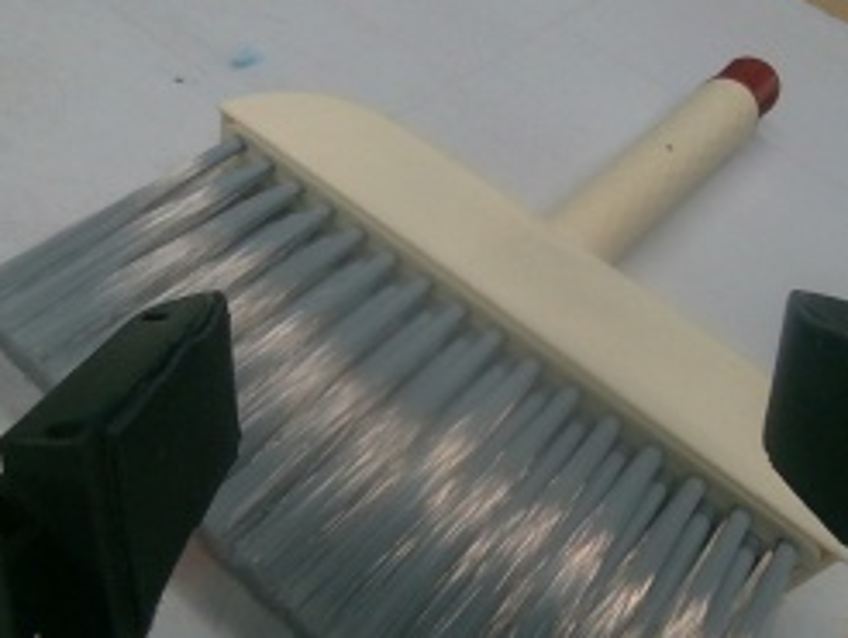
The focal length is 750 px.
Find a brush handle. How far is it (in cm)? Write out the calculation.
Pixel: (670, 160)
Edge pixels: (648, 131), (697, 185)
Span in pixels = √((697 − 648)² + (185 − 131)²) = 73 px
True span ≈ 2.2 cm
Distance from the camera = focal length × true span ÷ span in pixels = 750 × 2.2 ÷ 73 = 22.6 cm
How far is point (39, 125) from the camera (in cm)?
18.7
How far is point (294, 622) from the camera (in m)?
0.120
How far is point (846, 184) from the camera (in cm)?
26.5
